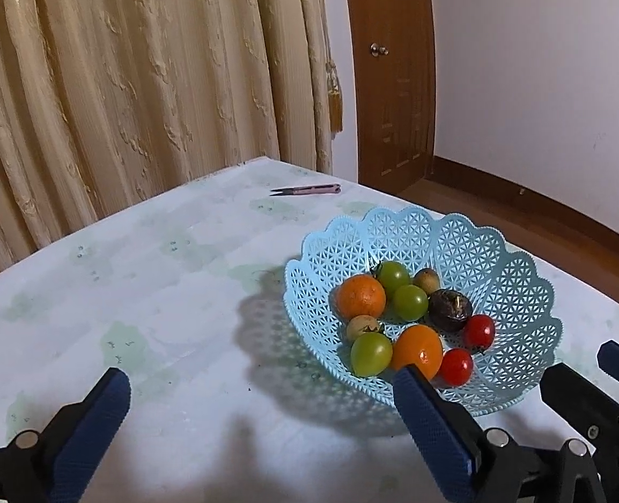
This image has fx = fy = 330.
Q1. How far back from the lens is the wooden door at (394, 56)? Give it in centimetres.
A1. 164.1

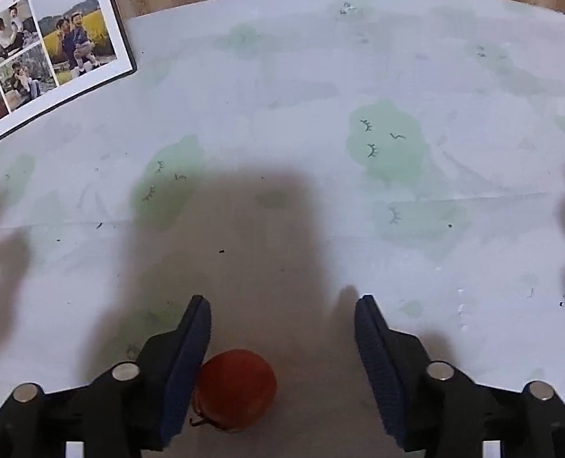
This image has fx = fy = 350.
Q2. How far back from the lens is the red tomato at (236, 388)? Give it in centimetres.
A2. 9.9

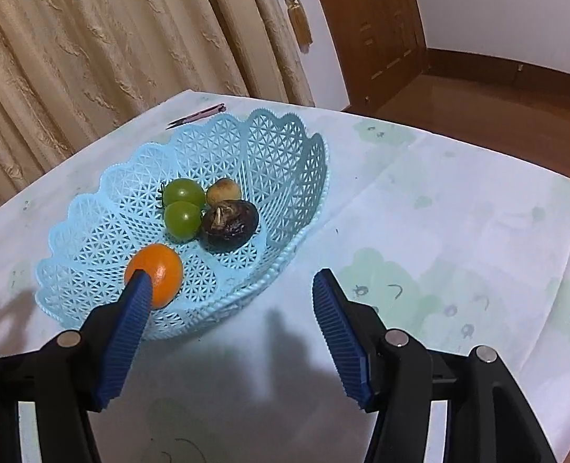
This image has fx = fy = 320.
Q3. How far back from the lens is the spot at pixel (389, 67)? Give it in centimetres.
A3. 178.3

